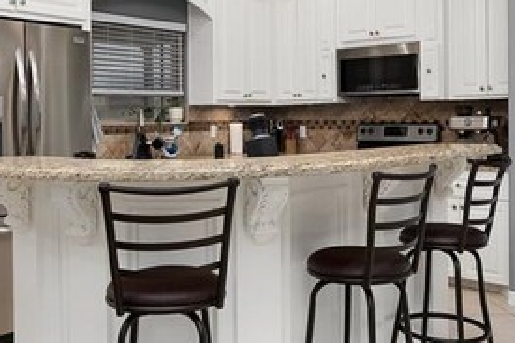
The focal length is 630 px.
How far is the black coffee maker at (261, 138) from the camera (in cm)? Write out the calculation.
Edge pixels: (260, 113), (260, 157)
Physical span ≈ 20.1 cm
Span in pixels = 157 - 113 = 44 px
Depth = focal length · physical span / span in pixels = 630 · 20.1 / 44 = 287.8 cm
